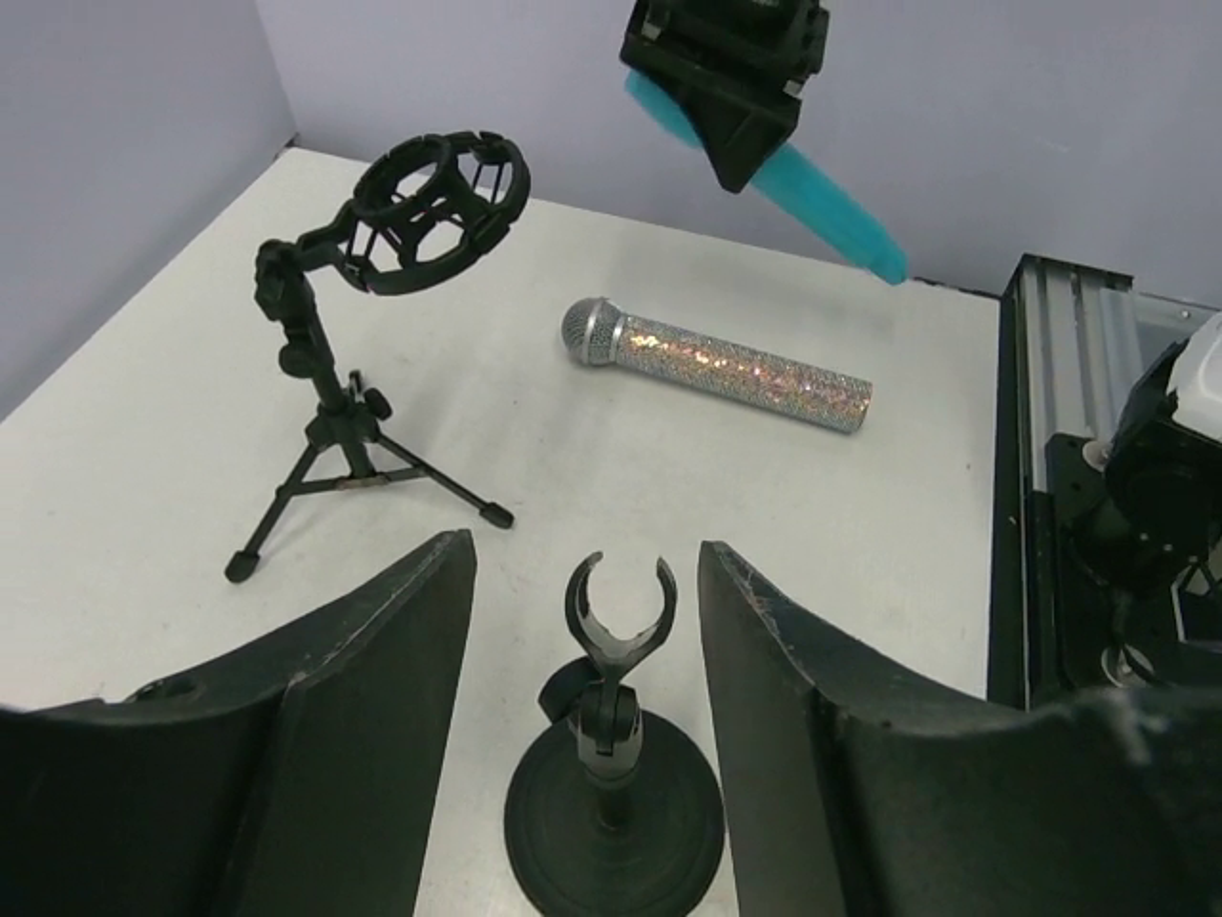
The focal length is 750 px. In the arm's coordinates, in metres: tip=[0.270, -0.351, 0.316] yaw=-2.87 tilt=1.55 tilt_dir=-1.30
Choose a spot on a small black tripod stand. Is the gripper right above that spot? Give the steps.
Small black tripod stand: at (396, 220)
Where the gripper would land: (591, 857)
Offset right in the picture: about -0.088 m
Offset up in the picture: about 0.203 m
Picture right, in the arm's axes = (cos(yaw), sin(yaw)) = (cos(-2.87), sin(-2.87)) = (-0.963, -0.268)
Picture up, in the arm's axes = (-sin(yaw), cos(yaw)) = (0.268, -0.963)
Move = offset right * picture right + offset up * picture up = -0.088 * (-0.963, -0.268) + 0.203 * (0.268, -0.963) = (0.139, -0.172) m
New position = tip + move = (0.270, -0.351) + (0.139, -0.172) = (0.409, -0.523) m
Distance to move = sqrt(0.139^2 + (-0.172)^2) = 0.221 m
Lined up (within 0.02 m)? 0.221 >= 0.02, so no
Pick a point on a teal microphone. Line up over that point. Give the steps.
Teal microphone: at (787, 180)
Where the gripper would land: (591, 857)
Offset right in the picture: about 0.115 m
Offset up in the picture: about 0.353 m
Picture right, in the arm's axes = (cos(yaw), sin(yaw)) = (cos(-2.87), sin(-2.87)) = (-0.963, -0.268)
Picture up, in the arm's axes = (-sin(yaw), cos(yaw)) = (0.268, -0.963)
Move = offset right * picture right + offset up * picture up = 0.115 * (-0.963, -0.268) + 0.353 * (0.268, -0.963) = (-0.016, -0.371) m
New position = tip + move = (0.270, -0.351) + (-0.016, -0.371) = (0.254, -0.722) m
Distance to move = sqrt((-0.016)^2 + (-0.371)^2) = 0.371 m
Lined up before the move (within 0.02 m)? 0.371 >= 0.02, so no
